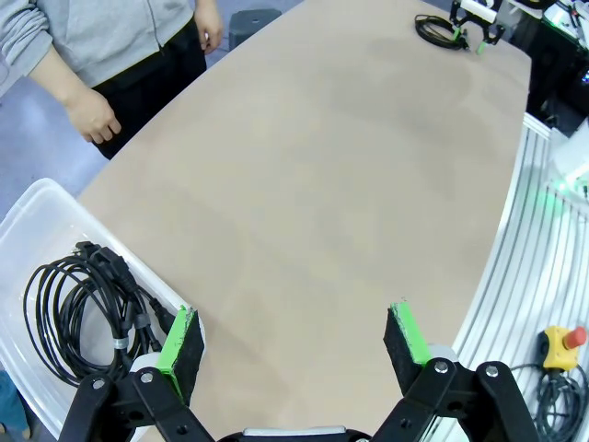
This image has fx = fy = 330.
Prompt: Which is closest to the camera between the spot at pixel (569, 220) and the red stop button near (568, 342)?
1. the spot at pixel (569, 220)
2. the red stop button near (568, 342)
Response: 2

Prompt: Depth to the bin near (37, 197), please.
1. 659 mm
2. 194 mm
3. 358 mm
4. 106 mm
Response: 3

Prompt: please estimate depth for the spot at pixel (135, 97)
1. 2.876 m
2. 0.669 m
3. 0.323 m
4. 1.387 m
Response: 2

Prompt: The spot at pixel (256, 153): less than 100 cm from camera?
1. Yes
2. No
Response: 1

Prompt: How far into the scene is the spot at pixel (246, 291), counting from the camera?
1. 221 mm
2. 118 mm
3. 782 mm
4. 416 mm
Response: 4

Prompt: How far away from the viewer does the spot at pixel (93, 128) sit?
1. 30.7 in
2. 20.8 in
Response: 2

